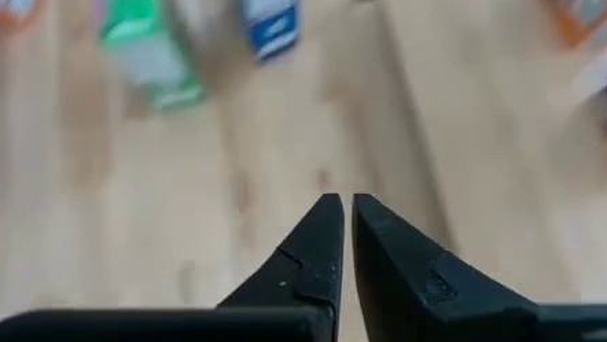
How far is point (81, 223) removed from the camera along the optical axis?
0.369 meters

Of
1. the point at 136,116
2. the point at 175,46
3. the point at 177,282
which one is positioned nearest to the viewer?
the point at 175,46

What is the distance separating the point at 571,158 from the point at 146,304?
0.337 meters

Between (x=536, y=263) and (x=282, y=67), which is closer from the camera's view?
(x=536, y=263)

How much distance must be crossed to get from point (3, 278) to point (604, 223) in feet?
1.483

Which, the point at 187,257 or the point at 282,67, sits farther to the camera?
the point at 282,67

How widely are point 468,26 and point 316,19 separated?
13.6 cm

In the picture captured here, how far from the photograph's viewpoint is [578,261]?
306 millimetres

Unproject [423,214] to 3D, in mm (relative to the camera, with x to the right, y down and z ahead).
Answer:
(97, 35, 361)

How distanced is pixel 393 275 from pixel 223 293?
300mm

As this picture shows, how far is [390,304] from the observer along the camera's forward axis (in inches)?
2.91

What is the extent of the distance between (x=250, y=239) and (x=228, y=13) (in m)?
0.211

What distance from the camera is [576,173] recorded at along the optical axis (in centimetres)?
32.1

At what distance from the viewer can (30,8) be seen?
1.359 ft

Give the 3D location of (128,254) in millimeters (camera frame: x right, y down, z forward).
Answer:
(-138, 66, 362)

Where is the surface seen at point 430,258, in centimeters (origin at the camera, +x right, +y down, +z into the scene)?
(2.1, 1.4, 7.3)

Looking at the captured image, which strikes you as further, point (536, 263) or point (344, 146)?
point (344, 146)

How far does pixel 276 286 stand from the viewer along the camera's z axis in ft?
0.213

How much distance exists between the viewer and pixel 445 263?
0.072 m

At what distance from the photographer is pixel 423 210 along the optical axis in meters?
0.361

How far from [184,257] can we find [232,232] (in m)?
0.042

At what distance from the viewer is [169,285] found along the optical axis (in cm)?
35.5

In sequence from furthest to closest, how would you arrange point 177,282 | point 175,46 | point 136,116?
1. point 136,116
2. point 177,282
3. point 175,46
